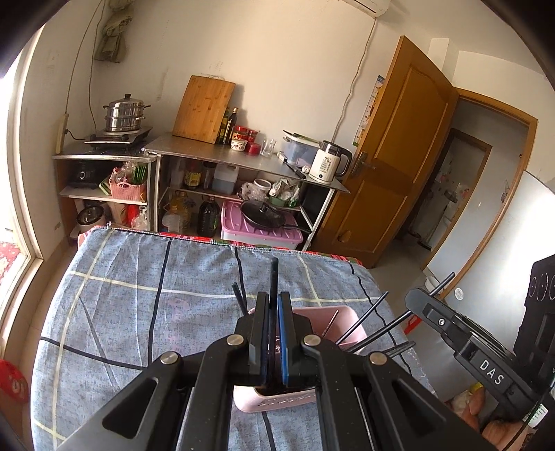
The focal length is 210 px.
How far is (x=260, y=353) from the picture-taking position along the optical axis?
2.90 inches

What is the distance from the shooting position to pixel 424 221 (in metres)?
3.009

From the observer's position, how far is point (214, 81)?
3.408 feet

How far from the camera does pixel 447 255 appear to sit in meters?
2.098

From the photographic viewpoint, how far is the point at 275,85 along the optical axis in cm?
116.2

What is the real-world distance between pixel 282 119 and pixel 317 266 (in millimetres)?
1211

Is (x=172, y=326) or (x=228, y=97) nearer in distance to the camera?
(x=172, y=326)

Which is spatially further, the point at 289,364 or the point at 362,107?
the point at 362,107

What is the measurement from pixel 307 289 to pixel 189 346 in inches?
11.49

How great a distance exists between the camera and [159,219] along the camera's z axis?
1.199 m

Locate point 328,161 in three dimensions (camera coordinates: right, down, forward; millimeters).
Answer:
(302, -462, 1118)

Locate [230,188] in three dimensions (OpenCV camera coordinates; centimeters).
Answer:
(-30.8, -37.8, 142.2)

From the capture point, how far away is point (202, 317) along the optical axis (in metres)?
0.337

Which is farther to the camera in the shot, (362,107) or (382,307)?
(362,107)

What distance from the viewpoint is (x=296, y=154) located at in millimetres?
1298

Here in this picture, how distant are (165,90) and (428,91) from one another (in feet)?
6.057

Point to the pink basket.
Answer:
[348,322]

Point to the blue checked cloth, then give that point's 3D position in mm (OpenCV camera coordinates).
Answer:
(139, 312), at (-230, 118, 295)

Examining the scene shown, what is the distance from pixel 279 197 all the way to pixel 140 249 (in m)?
1.227
